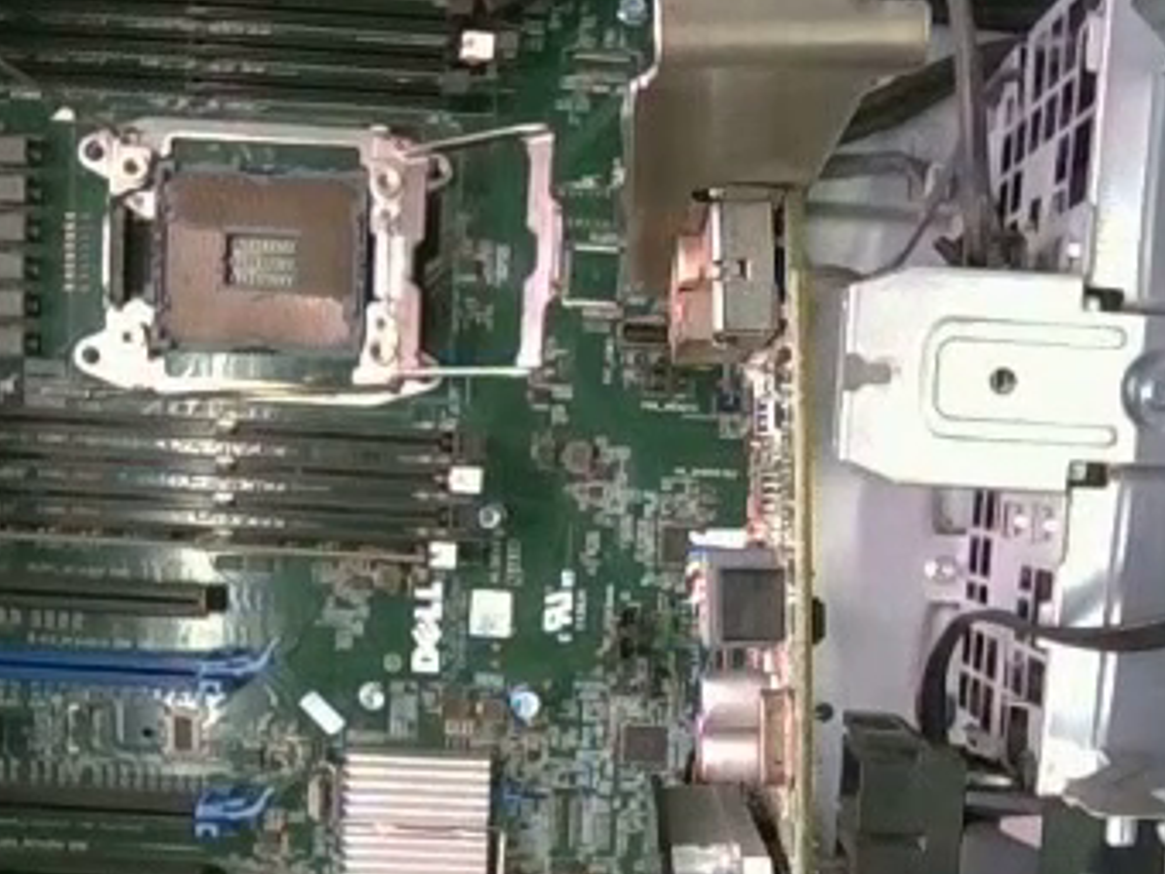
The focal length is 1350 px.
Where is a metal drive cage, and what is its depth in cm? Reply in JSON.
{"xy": [1105, 430], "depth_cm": 30.4}
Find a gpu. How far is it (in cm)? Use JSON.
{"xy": [728, 872], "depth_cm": 13.9}
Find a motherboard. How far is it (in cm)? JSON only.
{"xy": [423, 563], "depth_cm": 35.1}
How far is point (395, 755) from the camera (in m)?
0.38
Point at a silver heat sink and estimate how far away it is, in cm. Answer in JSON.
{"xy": [423, 820], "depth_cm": 38.4}
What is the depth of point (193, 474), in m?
0.38
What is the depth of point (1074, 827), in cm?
31.3
